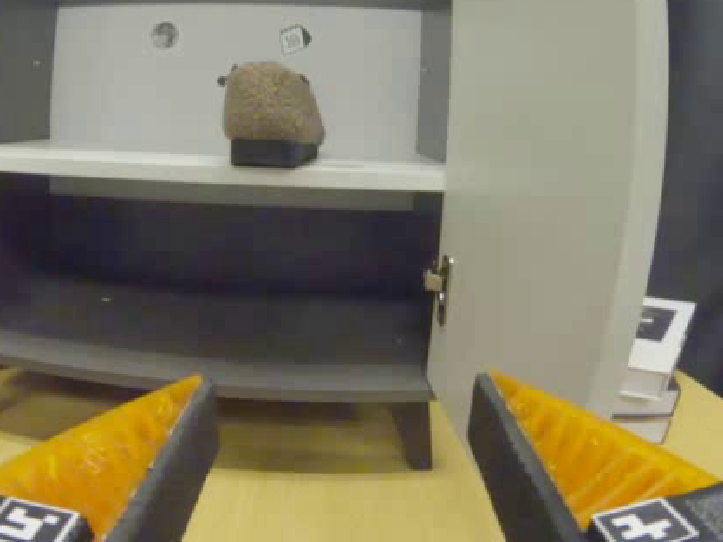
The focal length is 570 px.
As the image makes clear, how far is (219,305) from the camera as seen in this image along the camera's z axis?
0.61m

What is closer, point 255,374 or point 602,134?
point 602,134

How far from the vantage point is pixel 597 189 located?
21.2 cm

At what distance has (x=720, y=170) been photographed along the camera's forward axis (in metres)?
0.90

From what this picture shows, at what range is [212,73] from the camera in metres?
0.63

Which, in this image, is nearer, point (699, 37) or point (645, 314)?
point (645, 314)

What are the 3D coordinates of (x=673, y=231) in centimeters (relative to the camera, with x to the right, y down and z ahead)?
(59.8, -5.9, 94.6)

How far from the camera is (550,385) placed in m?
0.25

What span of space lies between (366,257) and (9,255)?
1.430 ft

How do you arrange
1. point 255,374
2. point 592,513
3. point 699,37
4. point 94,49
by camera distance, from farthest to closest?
point 699,37 > point 94,49 > point 255,374 > point 592,513

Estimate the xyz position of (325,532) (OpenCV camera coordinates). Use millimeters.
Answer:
(-28, 261, 431)

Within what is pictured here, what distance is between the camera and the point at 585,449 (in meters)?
0.11

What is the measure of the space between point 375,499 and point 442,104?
0.43 m

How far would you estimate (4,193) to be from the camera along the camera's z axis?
0.53m

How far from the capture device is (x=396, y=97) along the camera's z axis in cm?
65.3

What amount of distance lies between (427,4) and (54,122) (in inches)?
20.22

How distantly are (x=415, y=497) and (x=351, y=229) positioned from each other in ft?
1.21

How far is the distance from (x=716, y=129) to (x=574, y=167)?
0.90 metres

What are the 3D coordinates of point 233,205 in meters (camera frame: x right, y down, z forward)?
(-0.157, -0.089, 0.664)

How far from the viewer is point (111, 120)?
0.64 metres

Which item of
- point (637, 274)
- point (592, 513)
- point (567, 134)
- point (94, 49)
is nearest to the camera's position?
point (592, 513)

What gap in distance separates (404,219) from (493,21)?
1.263 feet

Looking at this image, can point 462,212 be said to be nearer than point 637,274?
No
